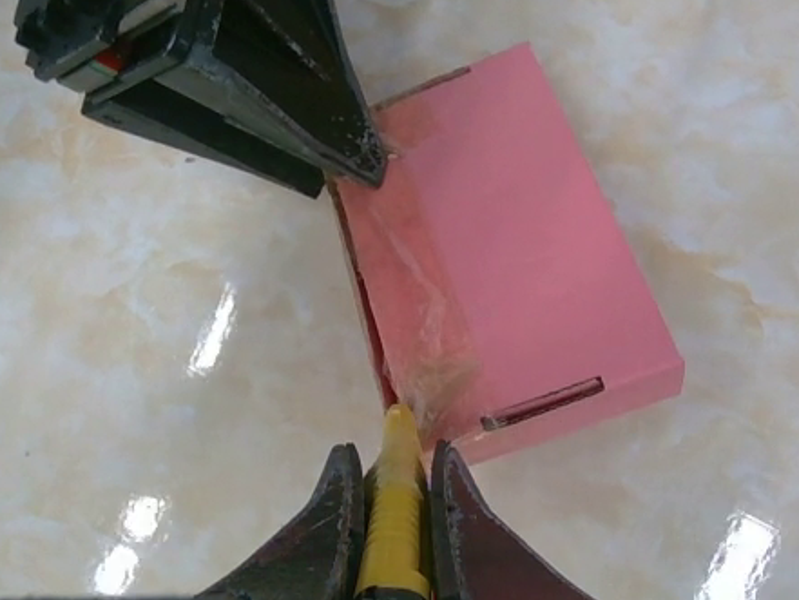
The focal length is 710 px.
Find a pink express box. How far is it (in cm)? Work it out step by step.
Location: (511, 316)
Edges: (367, 324), (609, 212)
Apparent size = √((609 − 367)² + (324 − 212)²) = 267 px
Real size ≈ 8.1 cm
Distance from the camera = focal length × real size / apparent size = 710 × 8.1 / 267 = 21.5 cm
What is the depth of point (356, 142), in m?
0.22
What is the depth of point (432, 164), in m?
0.23
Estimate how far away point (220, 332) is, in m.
0.28
